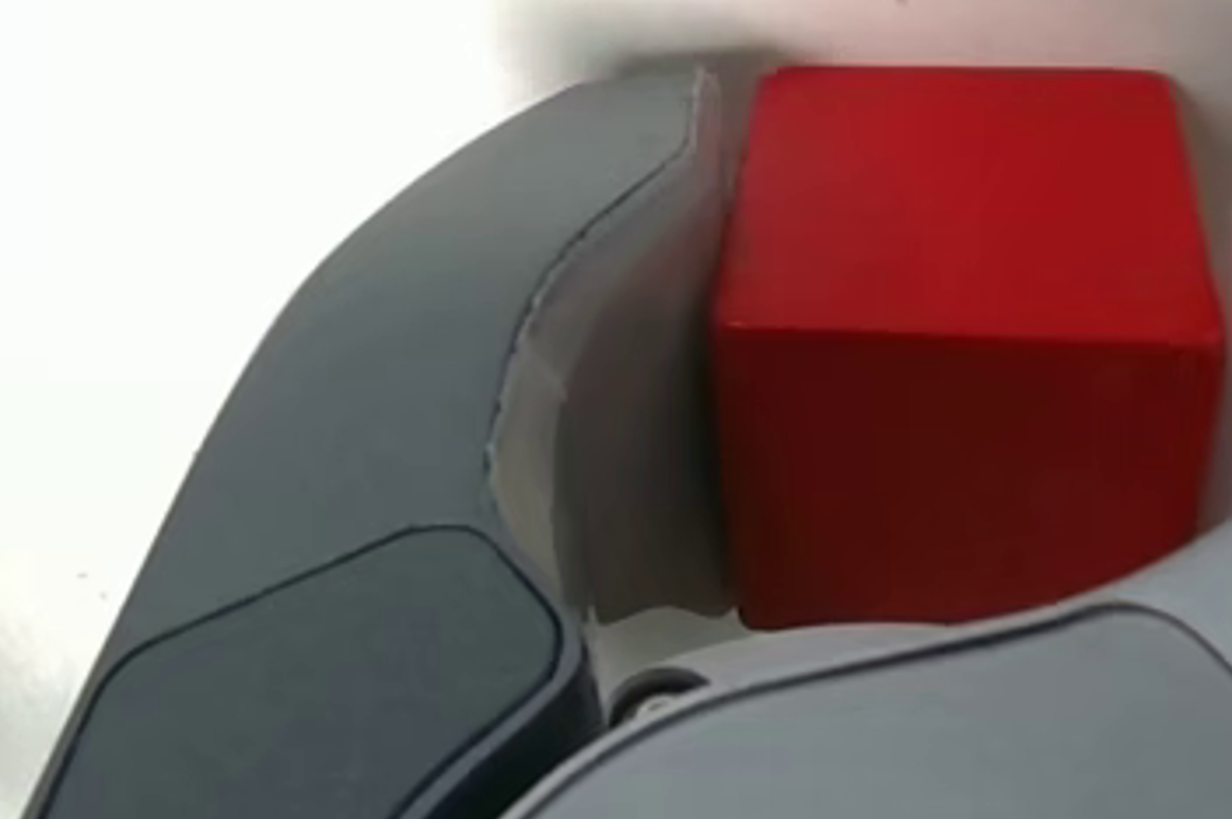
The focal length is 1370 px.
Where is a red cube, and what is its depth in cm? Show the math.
Pixel: (967, 302)
Edges: (712, 346), (1223, 346)
Span in the image = 1223 - 712 = 511 px
Actual span ≈ 3.9 cm
Depth = focal length * actual span / span in the image = 1370 * 3.9 / 511 = 10.5 cm
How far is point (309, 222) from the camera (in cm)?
16.1
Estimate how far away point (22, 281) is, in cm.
17.6
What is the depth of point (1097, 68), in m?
0.13
